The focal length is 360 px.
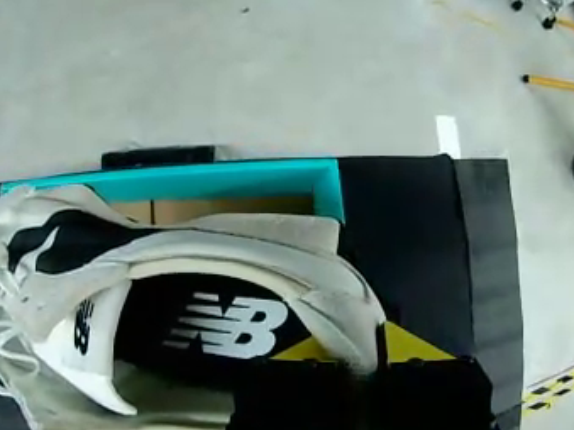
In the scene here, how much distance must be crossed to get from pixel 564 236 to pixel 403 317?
4.578ft

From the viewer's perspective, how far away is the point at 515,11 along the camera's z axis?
140.2cm

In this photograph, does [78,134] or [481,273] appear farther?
[78,134]

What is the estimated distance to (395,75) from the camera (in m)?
1.306

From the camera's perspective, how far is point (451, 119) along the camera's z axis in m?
1.303

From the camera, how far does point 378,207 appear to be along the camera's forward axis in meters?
0.460

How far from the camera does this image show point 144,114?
1.236 meters

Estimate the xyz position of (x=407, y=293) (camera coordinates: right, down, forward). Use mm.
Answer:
(158, 108, 451)

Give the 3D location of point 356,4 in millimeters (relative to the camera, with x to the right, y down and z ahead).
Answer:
(263, -916, 1334)

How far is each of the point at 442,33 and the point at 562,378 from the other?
1.786 metres

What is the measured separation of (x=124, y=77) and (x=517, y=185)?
1.703 meters

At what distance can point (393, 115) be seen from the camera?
1.288 metres

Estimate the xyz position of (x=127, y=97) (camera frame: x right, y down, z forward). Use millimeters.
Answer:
(-639, -433, 1238)

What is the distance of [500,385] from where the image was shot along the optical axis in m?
0.445

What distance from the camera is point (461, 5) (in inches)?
54.13

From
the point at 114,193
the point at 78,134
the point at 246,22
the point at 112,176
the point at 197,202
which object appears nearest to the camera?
the point at 112,176

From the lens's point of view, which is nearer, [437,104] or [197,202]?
[197,202]

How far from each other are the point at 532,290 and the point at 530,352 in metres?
0.296

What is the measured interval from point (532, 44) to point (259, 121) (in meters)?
1.476

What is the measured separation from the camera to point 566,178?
4.311 feet

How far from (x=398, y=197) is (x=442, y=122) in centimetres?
101.9

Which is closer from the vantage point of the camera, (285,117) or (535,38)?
(285,117)

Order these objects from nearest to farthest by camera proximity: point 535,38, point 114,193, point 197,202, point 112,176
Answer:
point 112,176, point 114,193, point 197,202, point 535,38
